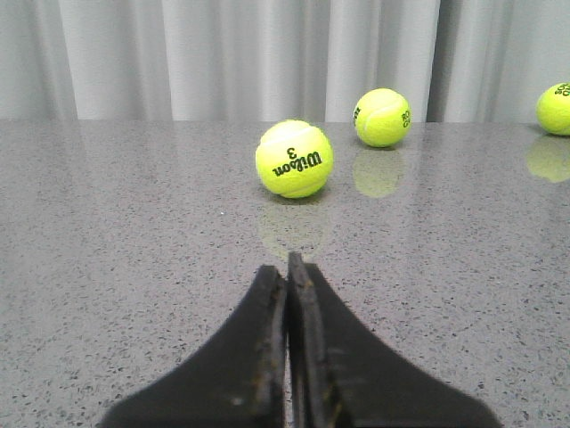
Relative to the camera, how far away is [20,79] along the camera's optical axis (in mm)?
685

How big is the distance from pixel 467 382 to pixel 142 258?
0.212 meters

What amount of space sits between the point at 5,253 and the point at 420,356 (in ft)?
0.927

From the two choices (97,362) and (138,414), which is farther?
(97,362)

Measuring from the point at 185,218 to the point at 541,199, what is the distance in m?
0.308

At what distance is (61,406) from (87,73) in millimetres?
572

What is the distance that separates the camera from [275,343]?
84 millimetres

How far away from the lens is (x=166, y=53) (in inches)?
25.31

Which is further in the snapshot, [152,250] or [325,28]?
[325,28]

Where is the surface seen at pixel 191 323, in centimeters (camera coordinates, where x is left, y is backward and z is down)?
(5.1, -23.8, 7.0)

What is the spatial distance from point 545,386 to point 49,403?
21.9 cm

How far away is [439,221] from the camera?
0.349 metres

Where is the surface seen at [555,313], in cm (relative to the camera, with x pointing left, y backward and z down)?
(-14.9, -24.3, 6.6)

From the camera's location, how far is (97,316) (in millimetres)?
245

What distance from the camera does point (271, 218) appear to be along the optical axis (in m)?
0.358

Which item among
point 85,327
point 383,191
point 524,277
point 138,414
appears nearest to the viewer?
point 138,414

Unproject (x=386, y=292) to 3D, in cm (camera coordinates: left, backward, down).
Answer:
(-6.0, -26.1, 5.9)

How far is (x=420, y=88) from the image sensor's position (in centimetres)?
64.0

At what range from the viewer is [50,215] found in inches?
14.51

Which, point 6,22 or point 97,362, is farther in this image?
point 6,22

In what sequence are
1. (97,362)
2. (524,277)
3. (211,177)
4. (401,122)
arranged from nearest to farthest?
(97,362) < (524,277) < (211,177) < (401,122)

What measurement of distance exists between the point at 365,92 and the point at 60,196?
1.473 feet

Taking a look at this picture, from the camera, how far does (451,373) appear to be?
0.670 ft
